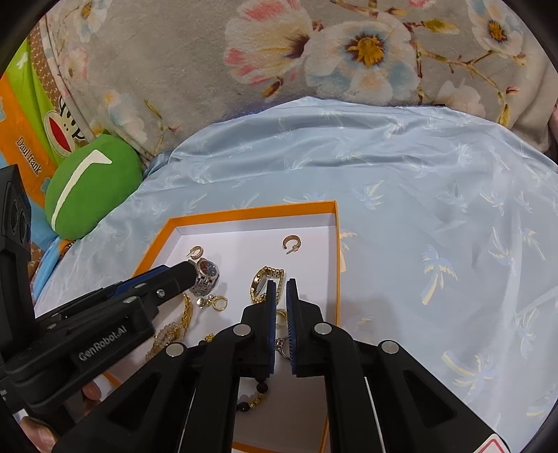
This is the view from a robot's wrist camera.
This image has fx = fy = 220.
Which one is farther, camera-wise: pixel x=417, y=319 or pixel x=190, y=70?
pixel x=190, y=70

Looking at this photo, is pixel x=272, y=303 or pixel x=421, y=137 farther from where the picture was taken?
pixel x=421, y=137

how far away is pixel x=415, y=74 from the camera in this shot
(in mm)
258

Need depth of pixel x=235, y=365 from the camera. (in mm)
63

